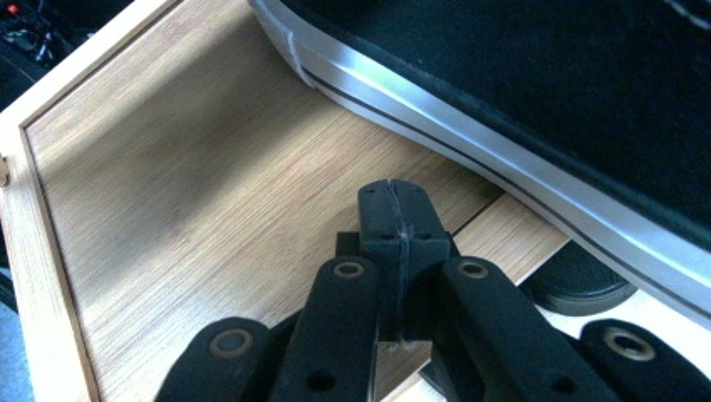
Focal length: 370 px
Question: From where this photo was taken, how far away is the shelf board near (210, 168)? Give it in meters. Return JSON.
Answer: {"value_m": 0.143}

Question: Tell me the distance from the camera to point (155, 71). Give it in meters. Return JSON.
Answer: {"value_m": 0.174}

Question: point (150, 69) or point (151, 319) nearer to camera
Return JSON.
Answer: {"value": "point (151, 319)"}

